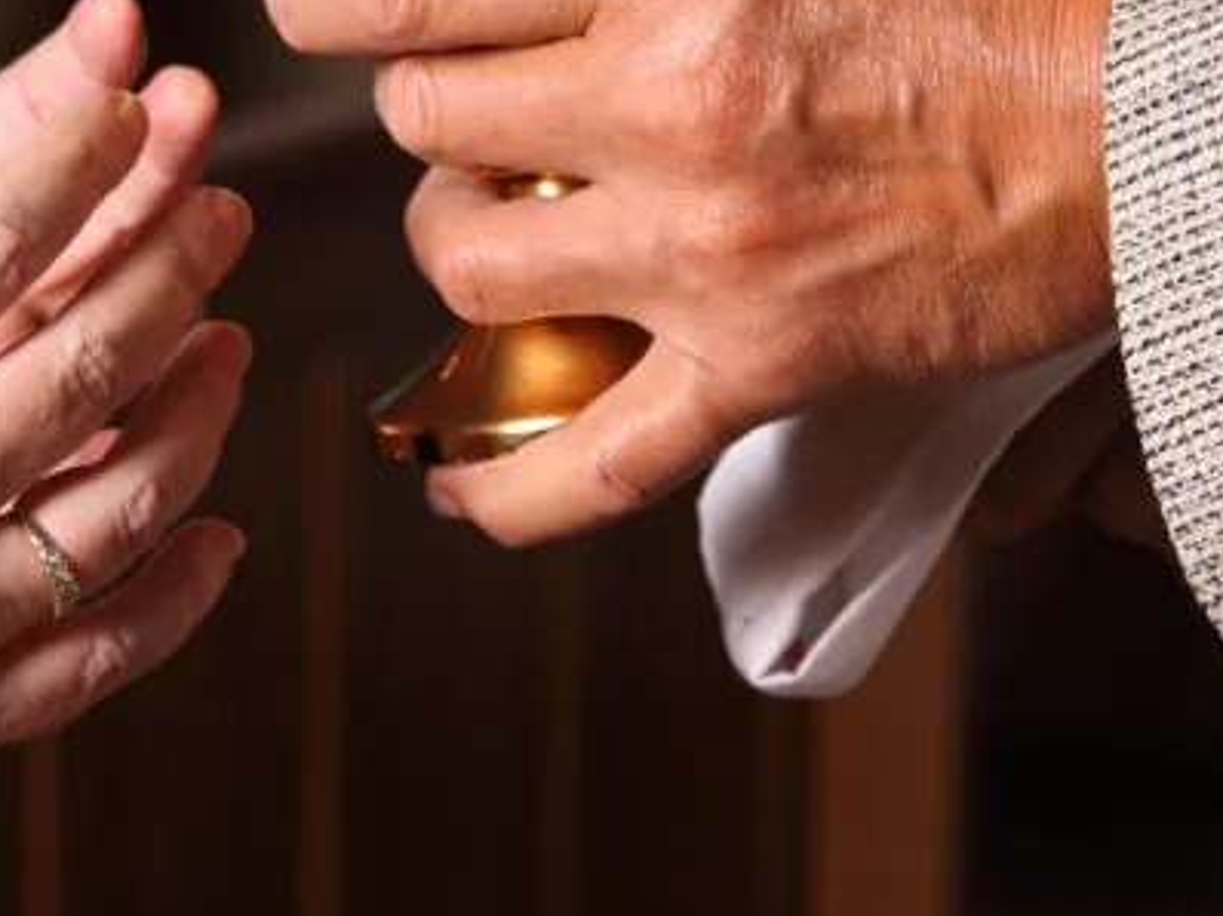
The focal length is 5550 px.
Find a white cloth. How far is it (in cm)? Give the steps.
Position in the image: (852, 517)
Edges: (723, 640), (1107, 336)
Span in pixels = √((1107 - 723)² + (640 - 336)²) = 490 px
True span ≈ 8.5 cm
Depth = focal length · true span / span in pixels = 5550 · 8.5 / 490 = 96.3 cm
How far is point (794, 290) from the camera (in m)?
0.842
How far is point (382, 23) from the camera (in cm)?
83.7
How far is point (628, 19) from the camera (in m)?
0.834
